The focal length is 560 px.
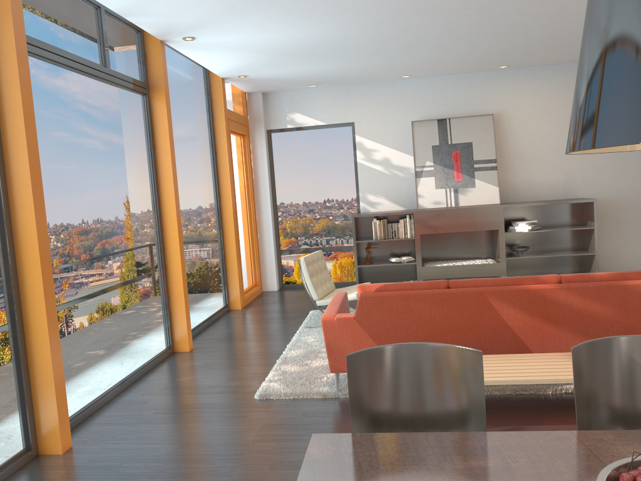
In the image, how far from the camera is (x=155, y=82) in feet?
18.1

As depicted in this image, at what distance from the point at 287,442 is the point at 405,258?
16.5 feet

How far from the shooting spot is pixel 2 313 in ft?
11.0

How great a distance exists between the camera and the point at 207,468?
323cm

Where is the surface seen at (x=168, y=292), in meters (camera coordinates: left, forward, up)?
(1.56, 5.71, -0.59)

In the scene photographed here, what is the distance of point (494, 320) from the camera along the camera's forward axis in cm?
389

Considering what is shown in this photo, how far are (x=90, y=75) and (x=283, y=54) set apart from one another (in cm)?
252

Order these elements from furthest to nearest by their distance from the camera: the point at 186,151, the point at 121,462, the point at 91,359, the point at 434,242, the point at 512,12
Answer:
the point at 434,242
the point at 186,151
the point at 512,12
the point at 91,359
the point at 121,462

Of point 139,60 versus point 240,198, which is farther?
point 240,198

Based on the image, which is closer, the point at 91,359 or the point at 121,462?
the point at 121,462

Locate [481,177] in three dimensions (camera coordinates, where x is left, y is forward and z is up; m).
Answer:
(-2.37, 8.18, 0.86)

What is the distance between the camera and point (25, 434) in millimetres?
3496

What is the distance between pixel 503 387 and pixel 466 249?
406 centimetres

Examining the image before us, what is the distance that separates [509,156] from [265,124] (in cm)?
379

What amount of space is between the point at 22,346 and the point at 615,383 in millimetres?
3287

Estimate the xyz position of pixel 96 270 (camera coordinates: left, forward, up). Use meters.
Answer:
(1.79, 4.43, -0.28)

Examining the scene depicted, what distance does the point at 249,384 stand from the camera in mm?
4611

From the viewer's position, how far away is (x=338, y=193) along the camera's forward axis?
349 inches

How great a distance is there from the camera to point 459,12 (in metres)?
5.31

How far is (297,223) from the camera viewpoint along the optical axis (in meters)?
8.99

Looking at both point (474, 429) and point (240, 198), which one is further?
point (240, 198)

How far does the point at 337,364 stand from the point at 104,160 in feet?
8.39

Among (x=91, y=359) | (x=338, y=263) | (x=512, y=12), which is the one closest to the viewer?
(x=91, y=359)
